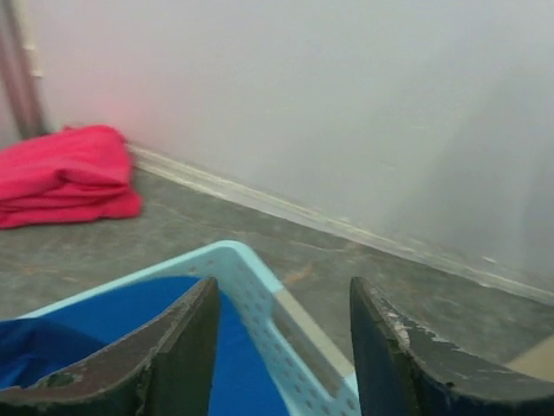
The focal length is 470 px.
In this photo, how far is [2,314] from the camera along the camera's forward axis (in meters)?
0.39

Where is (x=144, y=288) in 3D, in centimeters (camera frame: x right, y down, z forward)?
(-9.6, 5.8, 33.7)

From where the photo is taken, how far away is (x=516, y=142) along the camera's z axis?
386mm

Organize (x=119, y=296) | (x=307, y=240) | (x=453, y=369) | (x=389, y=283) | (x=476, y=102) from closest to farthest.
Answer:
(x=453, y=369)
(x=119, y=296)
(x=476, y=102)
(x=389, y=283)
(x=307, y=240)

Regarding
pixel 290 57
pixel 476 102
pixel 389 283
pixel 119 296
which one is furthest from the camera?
pixel 389 283

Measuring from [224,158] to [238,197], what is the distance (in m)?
0.05

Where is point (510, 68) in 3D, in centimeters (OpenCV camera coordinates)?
(18.2, -10.9, 35.8)

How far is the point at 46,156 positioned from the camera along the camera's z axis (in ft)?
1.64

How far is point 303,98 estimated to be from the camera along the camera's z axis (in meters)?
0.45

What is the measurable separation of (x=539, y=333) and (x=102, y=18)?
1.773 ft

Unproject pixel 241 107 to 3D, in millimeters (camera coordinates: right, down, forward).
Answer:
(-36, -103, 483)

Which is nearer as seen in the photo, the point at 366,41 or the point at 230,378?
the point at 230,378

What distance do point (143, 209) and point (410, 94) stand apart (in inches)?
11.78

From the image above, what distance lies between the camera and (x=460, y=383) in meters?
0.07

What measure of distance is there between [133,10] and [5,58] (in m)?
0.19

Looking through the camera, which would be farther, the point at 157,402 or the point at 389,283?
the point at 389,283

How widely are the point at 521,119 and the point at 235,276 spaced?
264 millimetres

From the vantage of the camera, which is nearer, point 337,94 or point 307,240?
point 337,94

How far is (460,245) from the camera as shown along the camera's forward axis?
0.46m

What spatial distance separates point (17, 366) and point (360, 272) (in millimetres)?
308

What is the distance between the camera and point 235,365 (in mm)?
358

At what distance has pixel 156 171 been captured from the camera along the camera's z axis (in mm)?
564

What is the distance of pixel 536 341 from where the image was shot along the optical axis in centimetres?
42.1
